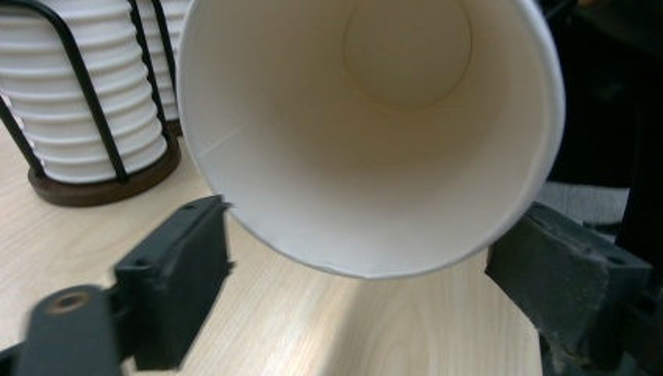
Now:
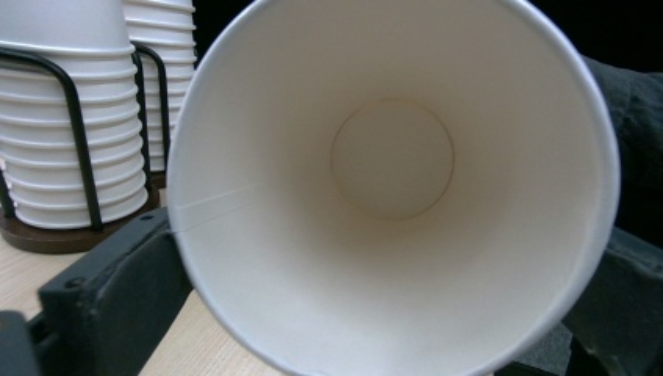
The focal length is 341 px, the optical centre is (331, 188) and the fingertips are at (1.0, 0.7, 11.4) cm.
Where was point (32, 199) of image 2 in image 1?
[55, 155]
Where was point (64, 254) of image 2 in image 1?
[97, 206]
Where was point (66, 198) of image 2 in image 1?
[87, 150]
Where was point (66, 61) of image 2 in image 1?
[55, 1]
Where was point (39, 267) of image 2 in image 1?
[77, 219]
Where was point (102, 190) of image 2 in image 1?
[120, 140]
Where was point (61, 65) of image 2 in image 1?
[50, 5]
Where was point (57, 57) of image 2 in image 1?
out of view
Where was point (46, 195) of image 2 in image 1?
[67, 149]
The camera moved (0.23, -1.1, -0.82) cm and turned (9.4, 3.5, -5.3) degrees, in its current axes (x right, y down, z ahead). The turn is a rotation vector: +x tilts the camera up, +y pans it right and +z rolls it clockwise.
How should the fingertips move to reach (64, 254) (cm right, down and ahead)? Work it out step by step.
Same point in image 1: (97, 206)
Lens distortion: small, but the point shifts too little to triangulate reliably
Depth ~ 23.5 cm
Right of the camera ~ -18.6 cm
Down from the camera ~ 4.6 cm
From the fingertips = (right, down, depth) - fingertips = (-18.6, 4.6, 23.5) - (1.0, 0.7, 11.4) = (-19.6, 3.9, 12.1) cm
Between the fingers? no
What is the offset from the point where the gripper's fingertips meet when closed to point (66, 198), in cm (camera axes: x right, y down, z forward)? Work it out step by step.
Same point in image 1: (87, 150)
Lens distortion: small
Corrected for the turn = (87, 150) rotated by (-9.4, -3.5, 5.3) degrees = (59, 181)
Parallax in y = 181 - 198 = -17 px
Pixels from centre = 181 - 188 = -7 px
Depth = (focal length * move down - pixels from centre * move ahead) / parallax = (341 * (-1.1) - (-7) * (-0.82)) / (-17) = (-375.1 - 5.74) / (-17) = -380.84 / (-17) = 22.4 cm
Right of the camera ~ -17.7 cm
Down from the camera ~ 0.6 cm
From the fingertips = (right, down, depth) - fingertips = (-17.7, 0.6, 22.4) - (1.0, 0.7, 11.4) = (-18.7, -0.1, 11.0) cm
Between the fingers? no
